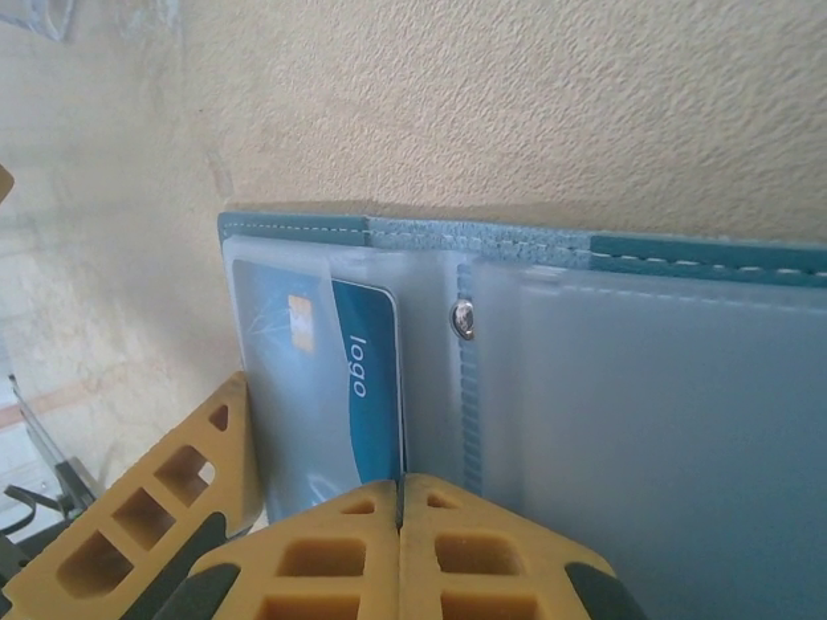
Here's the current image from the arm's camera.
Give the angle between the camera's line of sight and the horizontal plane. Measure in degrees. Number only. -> 43
